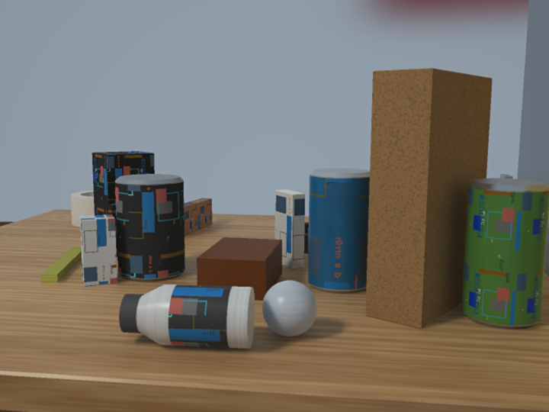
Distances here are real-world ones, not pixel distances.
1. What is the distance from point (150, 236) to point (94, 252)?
6 cm
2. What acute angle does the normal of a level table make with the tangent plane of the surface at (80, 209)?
0°
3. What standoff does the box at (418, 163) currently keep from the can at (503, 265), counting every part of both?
1 cm
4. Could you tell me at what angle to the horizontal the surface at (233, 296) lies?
29°
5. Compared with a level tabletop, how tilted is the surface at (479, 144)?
90°
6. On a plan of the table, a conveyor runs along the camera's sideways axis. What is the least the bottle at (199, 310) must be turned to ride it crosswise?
85°
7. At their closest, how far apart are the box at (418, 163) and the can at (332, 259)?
4 cm
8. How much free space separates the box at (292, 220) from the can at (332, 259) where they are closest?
5 cm
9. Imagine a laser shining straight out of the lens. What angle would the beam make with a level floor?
8°
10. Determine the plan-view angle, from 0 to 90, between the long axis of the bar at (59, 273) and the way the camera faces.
5°
